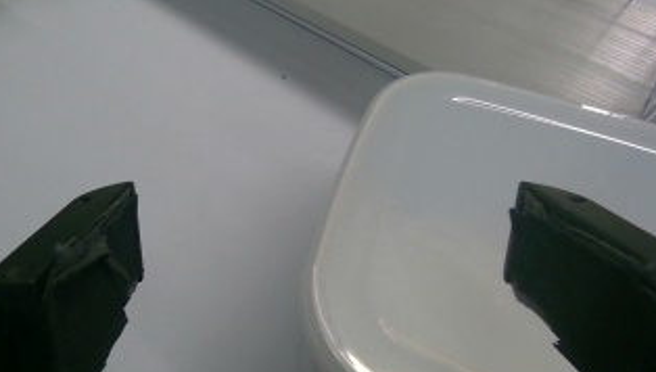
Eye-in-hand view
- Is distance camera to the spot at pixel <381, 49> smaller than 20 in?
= Yes.
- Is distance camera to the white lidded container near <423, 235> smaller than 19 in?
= Yes.
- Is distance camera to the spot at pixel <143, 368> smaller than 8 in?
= Yes.
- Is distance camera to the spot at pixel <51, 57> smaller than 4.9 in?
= No.
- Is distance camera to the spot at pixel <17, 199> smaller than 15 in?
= Yes.
